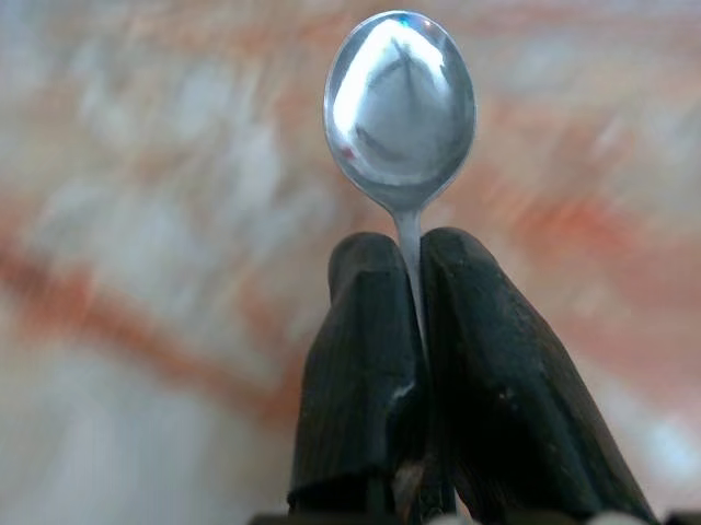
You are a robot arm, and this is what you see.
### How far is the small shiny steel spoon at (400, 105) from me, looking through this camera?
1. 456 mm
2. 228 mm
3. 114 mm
3

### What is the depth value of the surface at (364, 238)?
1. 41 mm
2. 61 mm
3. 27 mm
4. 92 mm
4

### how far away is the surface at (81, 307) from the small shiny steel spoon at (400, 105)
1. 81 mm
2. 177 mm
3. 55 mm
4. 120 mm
4

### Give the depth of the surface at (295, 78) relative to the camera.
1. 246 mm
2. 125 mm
1

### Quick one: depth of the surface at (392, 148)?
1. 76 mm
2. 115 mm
2

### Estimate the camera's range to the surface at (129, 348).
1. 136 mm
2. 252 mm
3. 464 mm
1

